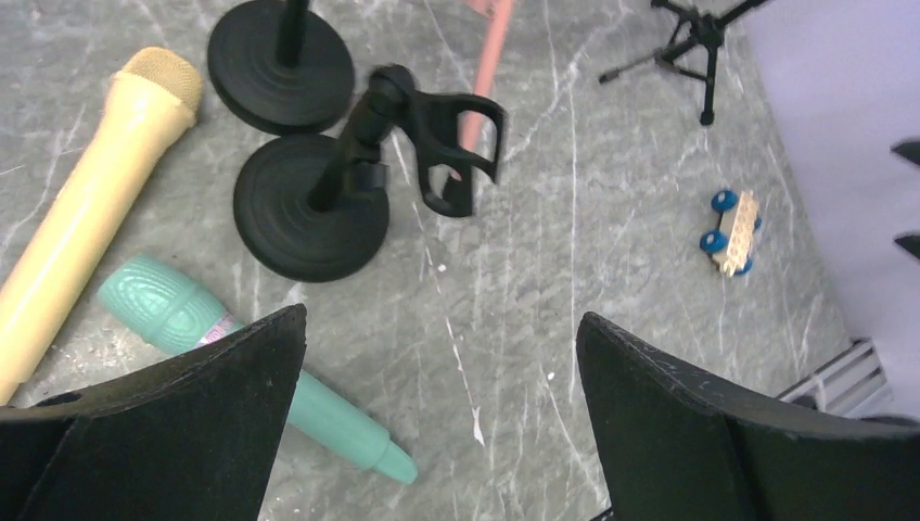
To get my fingers lined up with the pale yellow microphone at (154, 91), which way and how far do I move sideways, in millimeters? Return JSON. Use signs: + is right.
Answer: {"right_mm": -182}
By how much should the gripper move forward to bring its tips level with the teal green microphone at (154, 299), in millimeters? Return JSON.
Answer: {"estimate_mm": 71}
The pale yellow microphone at (154, 91): still ahead of the fingertips after they advance 130 millimeters in the direction they face? Return JSON.
Answer: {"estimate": true}
Looking at the image, does the teal green microphone at (154, 299) sit to the right of the end effector? Return JSON.
Answer: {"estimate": false}
